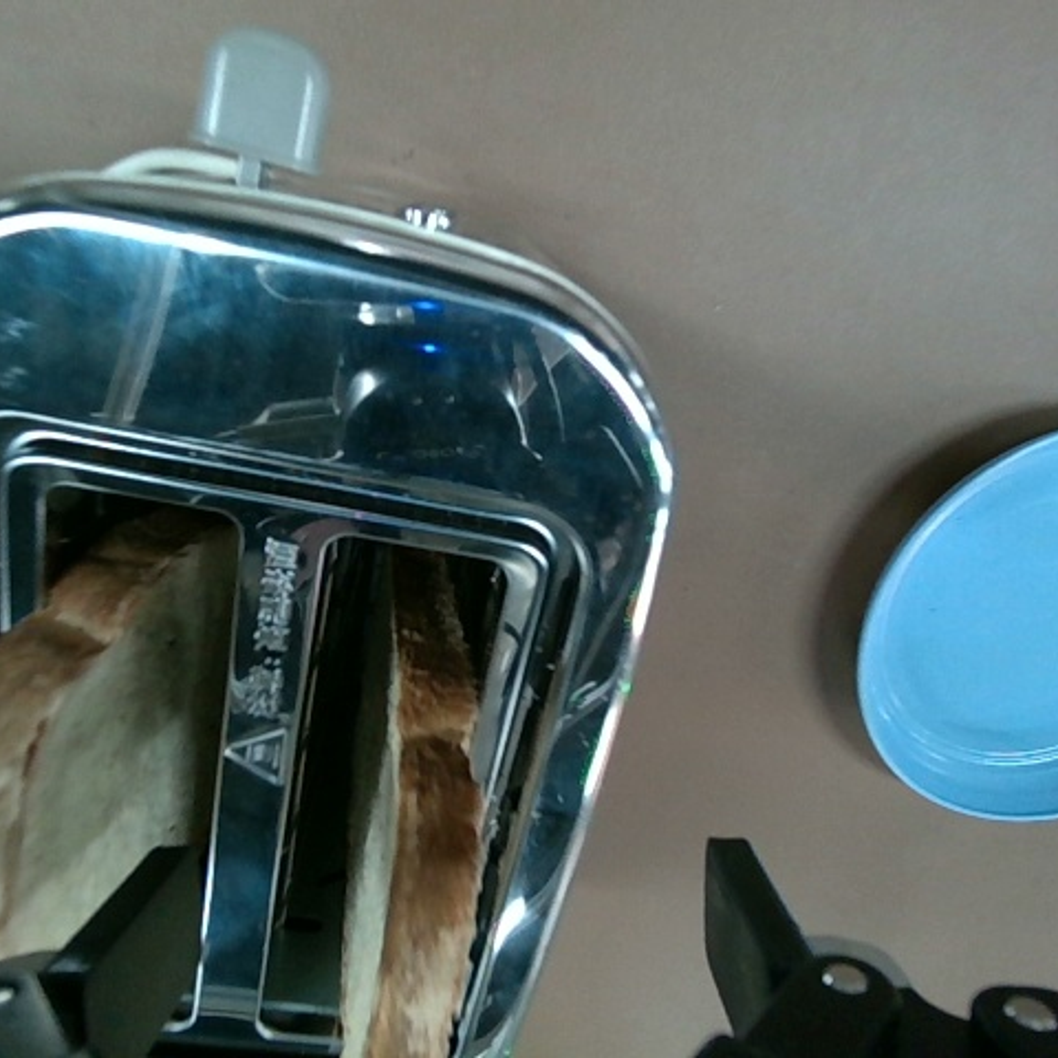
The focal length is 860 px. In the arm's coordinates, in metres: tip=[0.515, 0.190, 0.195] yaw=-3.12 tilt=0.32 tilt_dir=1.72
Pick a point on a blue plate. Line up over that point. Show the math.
Blue plate: pixel (1045, 627)
Where the gripper would land: (458, 861)
Offset right in the image ≈ 0.262 m
Offset up in the image ≈ -0.073 m, after correcting for the viewing angle (in raw pixels, the point is above the landing spot)
Image right, in the arm's axes = (cos(yaw), sin(yaw)) = (cos(-3.12), sin(-3.12)) = (-1.000, -0.022)
Image up, in the arm's axes = (-sin(yaw), cos(yaw)) = (0.022, -1.000)
Move = offset right · image right + offset up · image up = 0.262 · (-1.000, -0.022) + (-0.073) · (0.022, -1.000) = (-0.264, 0.067) m
Target = tip + move = (0.515, 0.190) + (-0.264, 0.067) = (0.251, 0.257) m
Length of the move = √((-0.264)² + 0.067²) = 0.272 m
Lined up before the move (within 0.02 m)? 0.272 ≥ 0.02, so no
